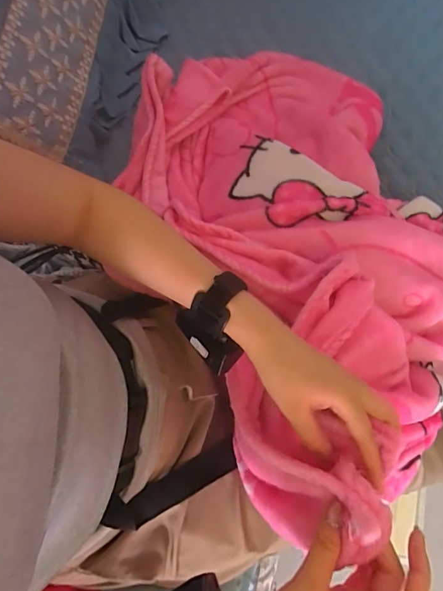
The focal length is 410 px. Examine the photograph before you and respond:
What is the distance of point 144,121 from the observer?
684 mm

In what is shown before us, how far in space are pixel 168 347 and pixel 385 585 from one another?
0.915ft

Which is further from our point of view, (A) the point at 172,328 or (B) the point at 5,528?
(A) the point at 172,328

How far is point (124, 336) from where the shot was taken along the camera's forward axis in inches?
16.12

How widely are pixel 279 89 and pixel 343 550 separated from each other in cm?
69.1

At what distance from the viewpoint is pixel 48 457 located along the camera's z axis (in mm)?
249

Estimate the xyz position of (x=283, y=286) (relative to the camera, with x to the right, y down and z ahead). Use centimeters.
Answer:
(7.1, -1.4, 45.8)

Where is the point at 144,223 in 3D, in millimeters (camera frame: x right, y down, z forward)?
(-67, -67, 360)

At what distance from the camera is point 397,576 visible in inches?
11.91

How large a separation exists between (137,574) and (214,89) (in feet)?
2.145

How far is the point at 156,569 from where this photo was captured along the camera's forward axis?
442 millimetres

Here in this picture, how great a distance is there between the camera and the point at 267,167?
57.7 cm

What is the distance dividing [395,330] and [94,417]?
34.5 centimetres

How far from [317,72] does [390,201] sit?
30.0 centimetres

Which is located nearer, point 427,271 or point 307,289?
point 307,289

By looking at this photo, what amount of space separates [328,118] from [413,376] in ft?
1.297

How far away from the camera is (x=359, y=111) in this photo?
642mm

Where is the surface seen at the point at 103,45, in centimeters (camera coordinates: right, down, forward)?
(-22.4, -48.3, 72.6)

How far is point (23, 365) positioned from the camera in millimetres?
227

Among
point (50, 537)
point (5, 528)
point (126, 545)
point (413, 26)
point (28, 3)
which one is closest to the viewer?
point (5, 528)

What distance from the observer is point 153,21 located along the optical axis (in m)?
0.785

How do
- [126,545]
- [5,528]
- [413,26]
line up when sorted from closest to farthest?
[5,528] < [126,545] < [413,26]

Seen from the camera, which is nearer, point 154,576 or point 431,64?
point 154,576
